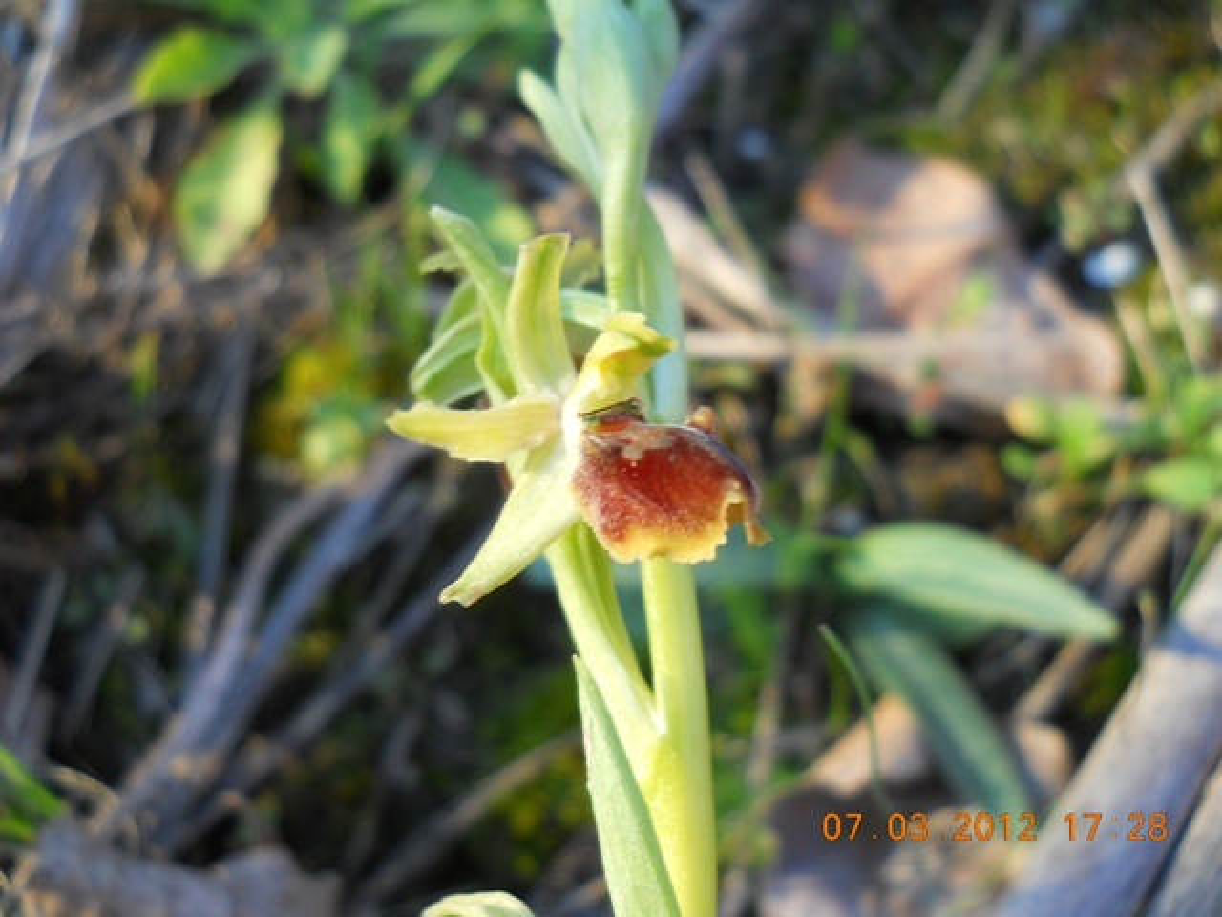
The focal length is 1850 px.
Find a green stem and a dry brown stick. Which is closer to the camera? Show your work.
Green stem: at (604, 637), depth ≈ 13.7 cm
Dry brown stick: at (281, 635), depth ≈ 18.1 cm
Depths: 13.7 < 18.1
Closer to the camera: green stem
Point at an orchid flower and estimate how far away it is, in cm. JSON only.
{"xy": [587, 442], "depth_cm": 13.3}
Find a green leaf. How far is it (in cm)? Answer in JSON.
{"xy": [967, 581], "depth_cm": 17.2}
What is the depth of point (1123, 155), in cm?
20.4
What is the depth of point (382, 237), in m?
0.21
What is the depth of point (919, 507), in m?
0.19
